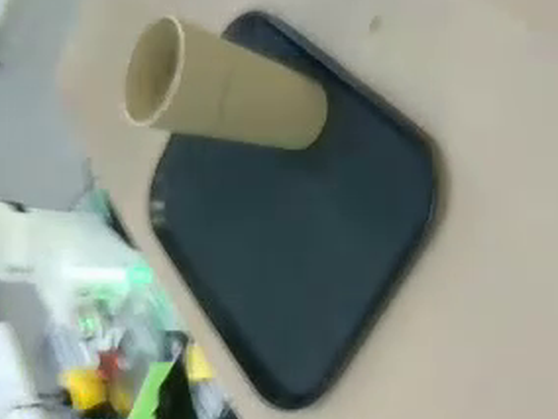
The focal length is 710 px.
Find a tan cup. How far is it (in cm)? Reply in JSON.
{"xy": [193, 83], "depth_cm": 48.7}
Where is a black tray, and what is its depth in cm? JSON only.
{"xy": [293, 244], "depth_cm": 59.7}
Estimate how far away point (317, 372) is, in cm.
55.5
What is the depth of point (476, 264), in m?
0.482
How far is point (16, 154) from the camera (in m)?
3.367
